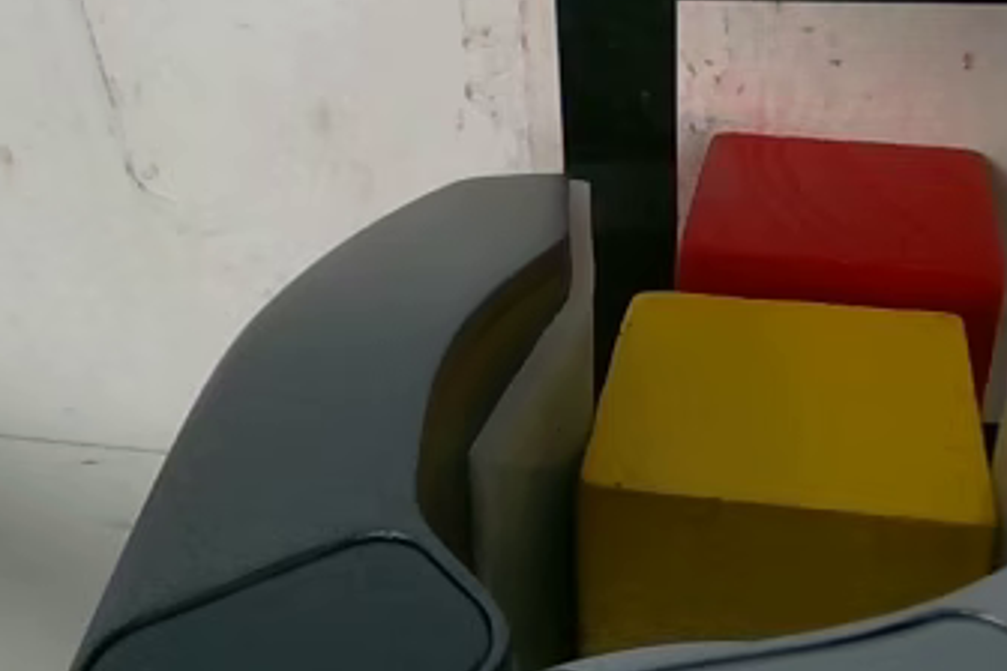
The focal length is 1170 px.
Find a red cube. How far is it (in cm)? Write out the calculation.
Pixel: (837, 223)
Opposite edges: (697, 194), (1006, 280)
Apparent span = √((1006 − 697)² + (280 − 194)²) = 321 px
Actual span ≈ 4.2 cm
Distance from the camera = focal length × actual span / apparent span = 1170 × 4.2 / 321 = 15.3 cm
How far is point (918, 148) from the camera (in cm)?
17.3
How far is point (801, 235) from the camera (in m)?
0.147
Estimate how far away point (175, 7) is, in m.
0.187
